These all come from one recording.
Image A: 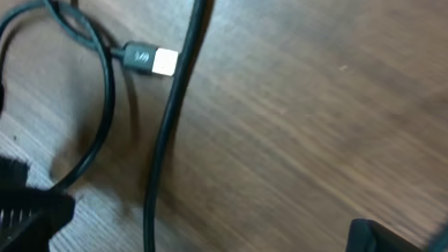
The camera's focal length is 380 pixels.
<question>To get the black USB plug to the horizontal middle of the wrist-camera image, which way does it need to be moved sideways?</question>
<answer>right</answer>
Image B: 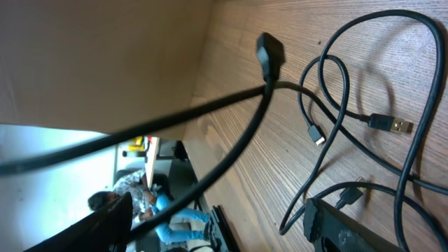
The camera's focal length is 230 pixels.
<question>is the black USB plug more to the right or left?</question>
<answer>right</answer>
